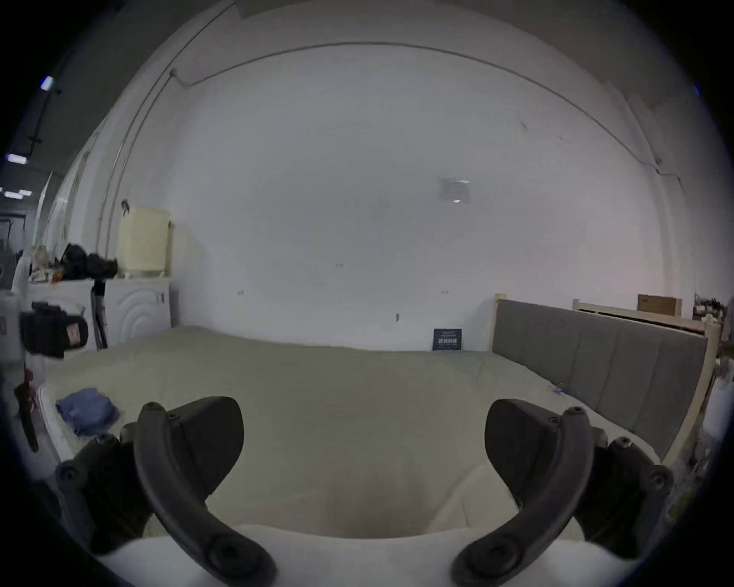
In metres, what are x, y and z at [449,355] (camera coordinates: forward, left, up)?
(1.054, -0.431, -0.323)

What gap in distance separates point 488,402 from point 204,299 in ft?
5.508

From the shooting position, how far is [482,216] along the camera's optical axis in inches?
46.46

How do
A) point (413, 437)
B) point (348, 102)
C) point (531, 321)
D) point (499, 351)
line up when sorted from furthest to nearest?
point (348, 102)
point (499, 351)
point (531, 321)
point (413, 437)

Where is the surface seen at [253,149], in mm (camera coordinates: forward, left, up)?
(1160, 789, 1002)

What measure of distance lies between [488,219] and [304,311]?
125.9cm

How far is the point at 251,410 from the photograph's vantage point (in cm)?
48.5

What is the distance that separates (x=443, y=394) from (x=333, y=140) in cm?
149.2

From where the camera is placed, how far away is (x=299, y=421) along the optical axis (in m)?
0.480

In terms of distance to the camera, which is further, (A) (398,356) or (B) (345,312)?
(B) (345,312)

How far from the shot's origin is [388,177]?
117.5 centimetres

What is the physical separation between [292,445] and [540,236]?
5.717 ft

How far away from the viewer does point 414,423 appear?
50.2 centimetres

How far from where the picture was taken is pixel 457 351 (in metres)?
1.151

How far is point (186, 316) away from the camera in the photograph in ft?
4.081

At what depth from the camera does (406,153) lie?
45.84 inches

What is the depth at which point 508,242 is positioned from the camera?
1183mm

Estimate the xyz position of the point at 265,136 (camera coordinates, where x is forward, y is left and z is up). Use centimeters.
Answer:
(115.3, 71.6, 110.9)

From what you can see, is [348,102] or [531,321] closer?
[531,321]

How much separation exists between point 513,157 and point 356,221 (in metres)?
1.282

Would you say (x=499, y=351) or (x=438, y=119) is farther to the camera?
(x=438, y=119)

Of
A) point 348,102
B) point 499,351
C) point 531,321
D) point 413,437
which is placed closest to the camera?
point 413,437

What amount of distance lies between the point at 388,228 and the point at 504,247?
75.5cm
